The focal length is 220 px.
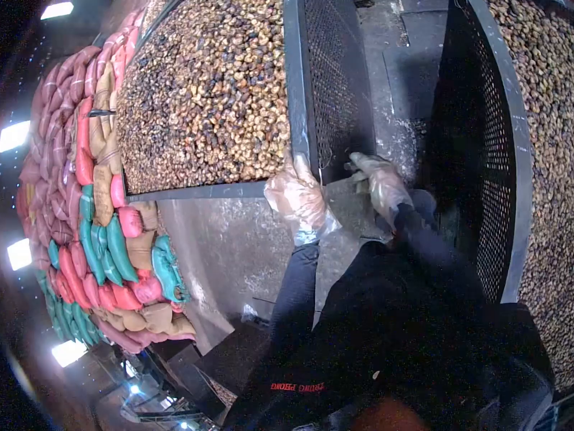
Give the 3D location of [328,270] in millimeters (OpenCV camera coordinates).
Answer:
(298, 412, 1578)

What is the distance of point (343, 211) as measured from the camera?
139.6cm

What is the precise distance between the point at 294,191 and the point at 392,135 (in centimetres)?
99.3

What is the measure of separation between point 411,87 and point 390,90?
0.134m

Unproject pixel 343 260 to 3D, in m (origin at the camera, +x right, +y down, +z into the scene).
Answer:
(0.398, 0.321, 1.505)

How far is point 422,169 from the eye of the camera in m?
1.051

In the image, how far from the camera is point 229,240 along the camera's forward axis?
2.137m

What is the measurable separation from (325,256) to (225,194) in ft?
3.613

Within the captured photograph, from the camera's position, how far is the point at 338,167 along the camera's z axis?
53.9cm

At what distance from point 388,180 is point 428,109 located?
3.075 ft

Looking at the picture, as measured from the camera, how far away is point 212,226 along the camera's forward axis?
88.77 inches

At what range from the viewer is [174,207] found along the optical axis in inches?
105.83

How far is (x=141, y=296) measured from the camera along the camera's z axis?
271.2cm

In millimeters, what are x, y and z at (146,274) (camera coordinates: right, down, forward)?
(-2207, 899, 2818)

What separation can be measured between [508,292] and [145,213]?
3.514 m

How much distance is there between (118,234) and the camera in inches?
93.03

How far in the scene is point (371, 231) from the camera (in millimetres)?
1372
